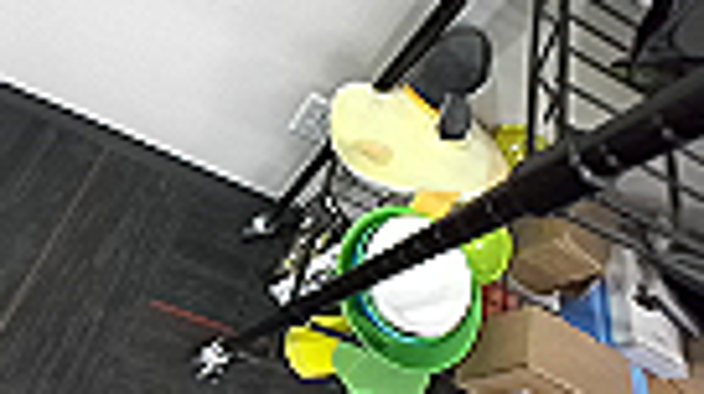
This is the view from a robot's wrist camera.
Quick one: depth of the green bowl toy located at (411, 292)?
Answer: 0.542 meters
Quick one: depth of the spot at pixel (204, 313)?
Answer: 1.053 meters
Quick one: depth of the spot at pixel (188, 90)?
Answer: 0.843 meters
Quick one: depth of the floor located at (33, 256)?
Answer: 0.941 meters
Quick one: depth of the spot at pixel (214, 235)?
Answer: 1.132 meters
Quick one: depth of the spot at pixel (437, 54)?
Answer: 0.591 meters
